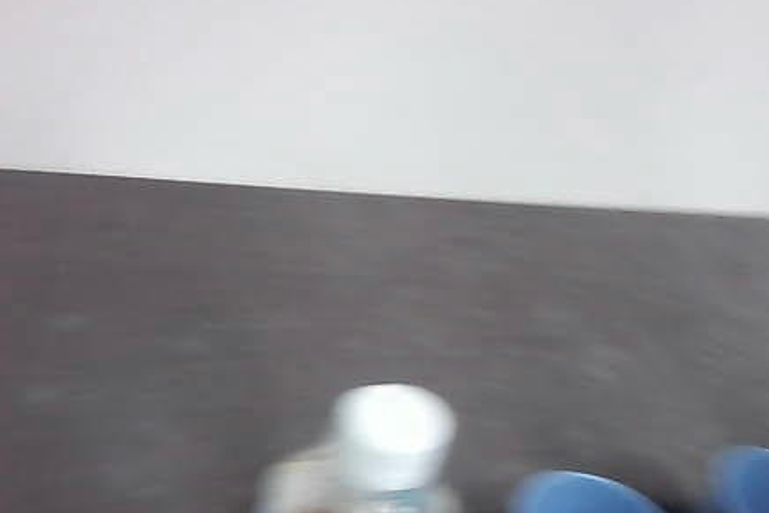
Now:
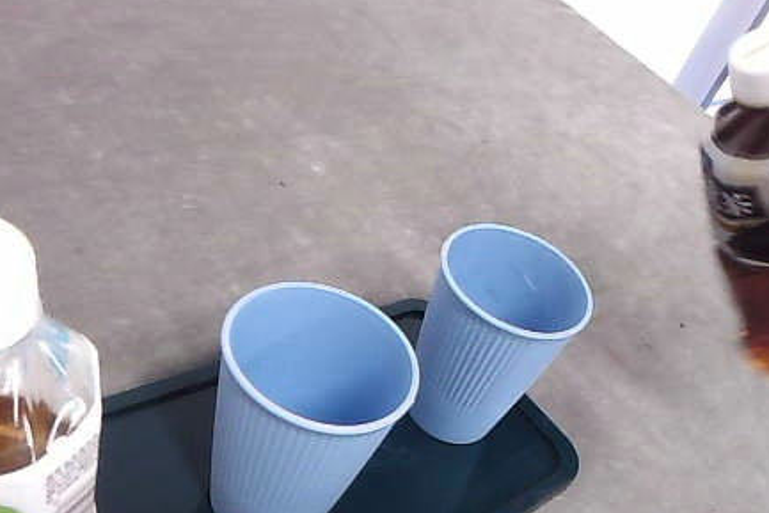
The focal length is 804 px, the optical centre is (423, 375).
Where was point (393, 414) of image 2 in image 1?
out of view
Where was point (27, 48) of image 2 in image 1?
[389, 253]
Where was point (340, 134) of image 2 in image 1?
[629, 348]
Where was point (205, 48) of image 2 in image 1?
[523, 265]
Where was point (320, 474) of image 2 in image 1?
out of view
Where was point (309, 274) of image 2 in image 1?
[585, 467]
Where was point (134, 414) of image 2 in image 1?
out of view
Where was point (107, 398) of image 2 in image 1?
out of view
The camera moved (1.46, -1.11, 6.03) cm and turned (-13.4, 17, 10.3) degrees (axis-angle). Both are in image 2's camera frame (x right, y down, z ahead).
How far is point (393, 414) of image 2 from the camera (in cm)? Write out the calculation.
Same point in image 1: out of view, so can't triangulate
Depth ≈ 32.3 cm
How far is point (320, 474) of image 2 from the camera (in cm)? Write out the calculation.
Same point in image 1: out of view, so can't triangulate
Depth ≈ 33.5 cm
